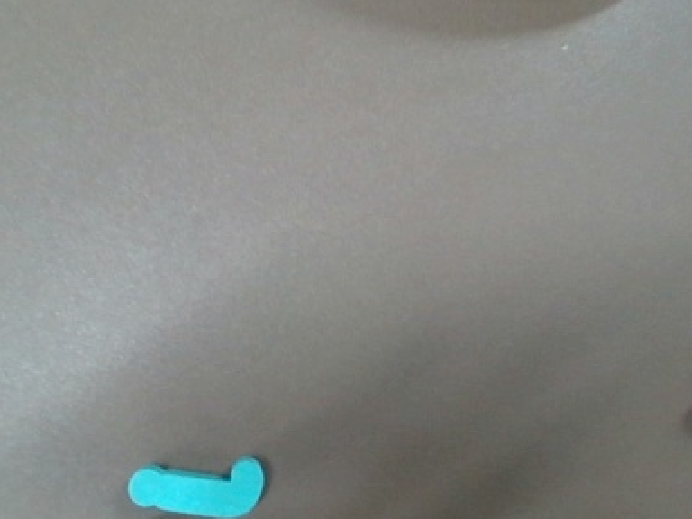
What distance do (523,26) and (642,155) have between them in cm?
5.2

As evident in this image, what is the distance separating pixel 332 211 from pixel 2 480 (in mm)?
110

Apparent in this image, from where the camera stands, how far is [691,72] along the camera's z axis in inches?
8.66

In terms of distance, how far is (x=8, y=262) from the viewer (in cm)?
17.4

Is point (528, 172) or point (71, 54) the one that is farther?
point (528, 172)

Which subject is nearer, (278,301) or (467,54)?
(278,301)

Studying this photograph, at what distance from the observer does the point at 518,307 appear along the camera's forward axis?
0.199 metres

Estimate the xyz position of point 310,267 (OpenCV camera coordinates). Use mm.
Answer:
(-10, 2, 189)

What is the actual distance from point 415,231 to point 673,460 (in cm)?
9.9

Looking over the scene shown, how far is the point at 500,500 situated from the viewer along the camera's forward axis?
0.622 feet

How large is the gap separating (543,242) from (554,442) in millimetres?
56

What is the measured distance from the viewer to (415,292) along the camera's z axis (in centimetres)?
19.4

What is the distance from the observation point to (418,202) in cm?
19.8

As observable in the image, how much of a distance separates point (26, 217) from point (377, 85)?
3.99 inches

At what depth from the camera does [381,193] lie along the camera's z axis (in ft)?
0.642

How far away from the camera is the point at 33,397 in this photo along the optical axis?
17.0cm

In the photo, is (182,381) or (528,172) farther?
(528,172)

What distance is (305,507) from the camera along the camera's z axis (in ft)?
0.588

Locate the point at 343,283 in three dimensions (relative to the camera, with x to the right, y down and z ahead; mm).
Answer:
(-1, 7, 190)

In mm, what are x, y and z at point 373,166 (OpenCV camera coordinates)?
(7, -25, 196)

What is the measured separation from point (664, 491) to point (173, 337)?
0.144m
